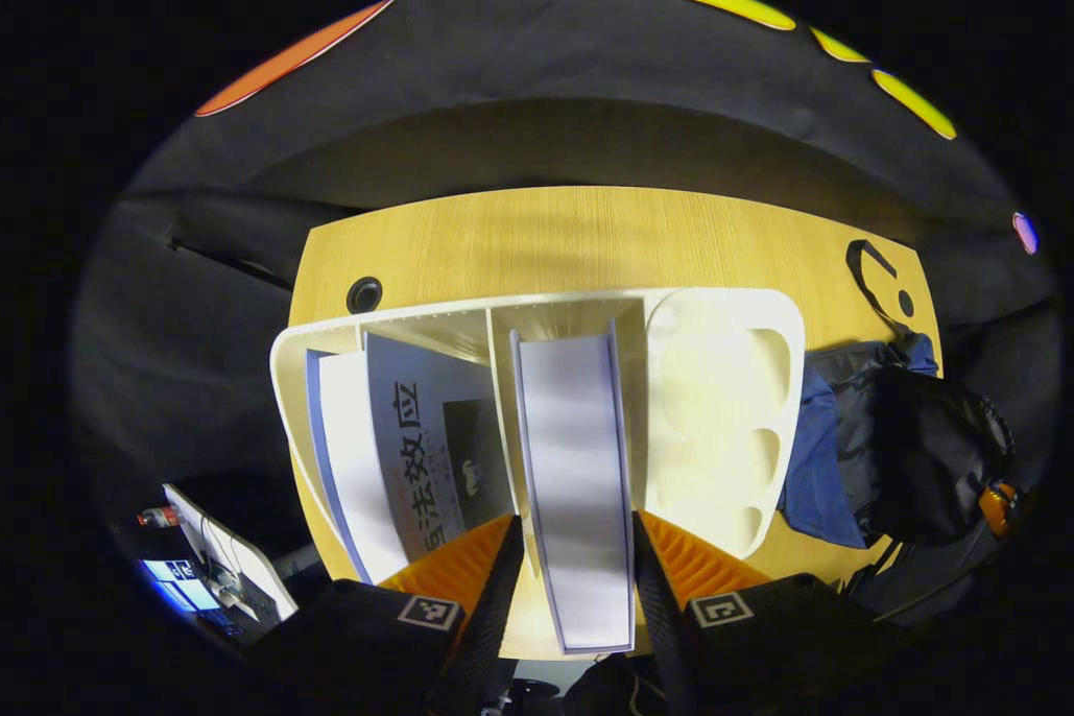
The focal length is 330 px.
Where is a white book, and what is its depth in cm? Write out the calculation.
Location: (569, 400)
Opposite edges: (528, 495), (628, 485)
Span in pixels = sqrt((628 - 528)^2 + (495 - 485)^2) = 100 px
Physical span: about 3.7 cm
Depth = focal length * physical span / span in pixels = 330 * 3.7 / 100 = 12.2 cm
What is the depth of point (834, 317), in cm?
36.2
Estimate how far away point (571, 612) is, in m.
0.112
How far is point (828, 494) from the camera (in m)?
0.340
